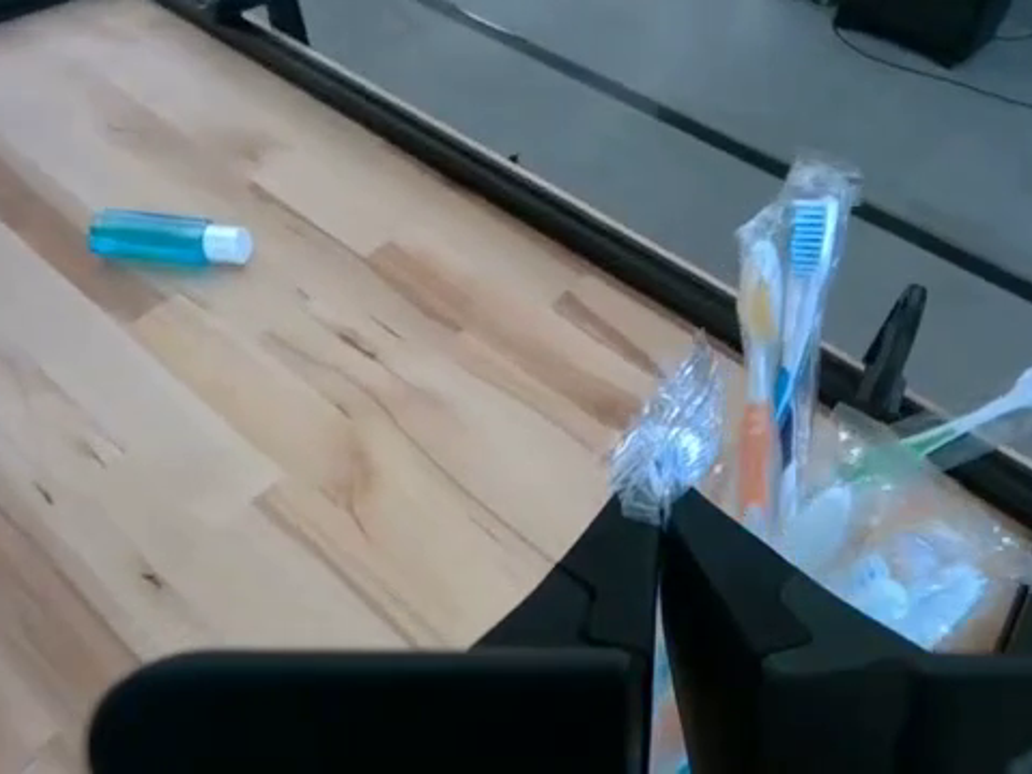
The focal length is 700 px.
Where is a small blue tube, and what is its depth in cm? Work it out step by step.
Pixel: (175, 239)
Endpoints: (89, 231), (249, 247)
Size in the image = sqrt((249 - 89)**2 + (247 - 231)**2) = 161 px
Real size ~ 9.5 cm
Depth = focal length * real size / size in the image = 700 * 9.5 / 161 = 41.3 cm
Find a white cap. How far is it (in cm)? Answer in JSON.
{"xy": [228, 246], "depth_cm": 42.6}
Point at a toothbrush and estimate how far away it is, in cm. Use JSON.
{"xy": [757, 297], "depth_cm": 21.0}
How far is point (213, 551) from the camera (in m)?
0.328
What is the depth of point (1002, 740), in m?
0.036
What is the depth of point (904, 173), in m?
2.054
